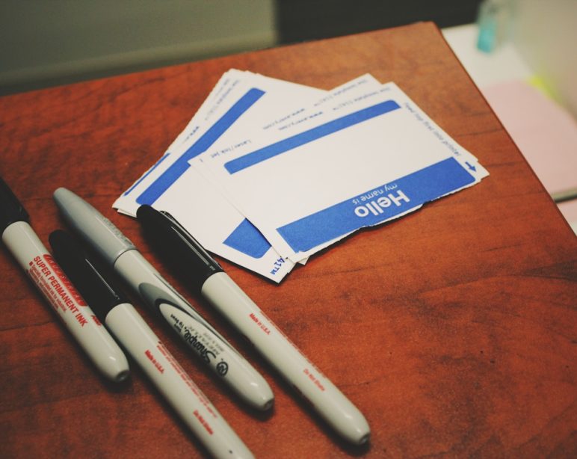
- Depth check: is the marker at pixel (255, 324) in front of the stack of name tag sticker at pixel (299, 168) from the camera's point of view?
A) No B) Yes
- B
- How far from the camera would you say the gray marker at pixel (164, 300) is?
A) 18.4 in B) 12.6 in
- B
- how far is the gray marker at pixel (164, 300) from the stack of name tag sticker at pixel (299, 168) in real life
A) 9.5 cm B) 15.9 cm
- A
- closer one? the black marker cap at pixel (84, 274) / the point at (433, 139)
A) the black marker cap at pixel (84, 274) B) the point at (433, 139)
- A
